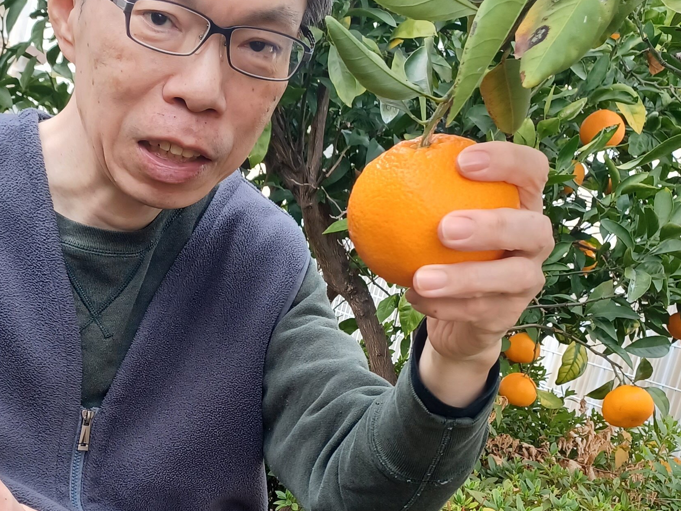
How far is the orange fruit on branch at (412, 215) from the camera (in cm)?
53.5
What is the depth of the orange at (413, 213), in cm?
53.5
